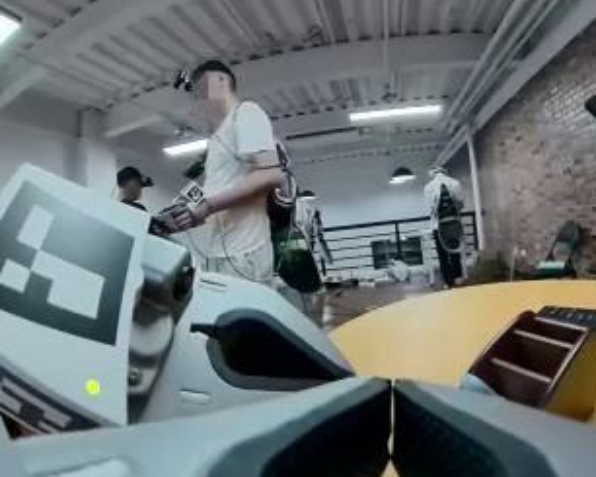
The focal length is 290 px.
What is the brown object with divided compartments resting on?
The brown compartmented object is on the yellow-orange surface.
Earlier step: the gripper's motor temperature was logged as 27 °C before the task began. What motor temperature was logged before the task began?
The logged motor temperature was 27 °C.
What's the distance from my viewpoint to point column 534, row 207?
2.57 metres
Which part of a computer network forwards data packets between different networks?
A router
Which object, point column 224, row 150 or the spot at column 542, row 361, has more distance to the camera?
Point column 224, row 150
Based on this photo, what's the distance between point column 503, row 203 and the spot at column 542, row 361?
4.17 metres
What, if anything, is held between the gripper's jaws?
Nothing visible
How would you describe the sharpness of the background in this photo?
Somewhat blurry and low in detail
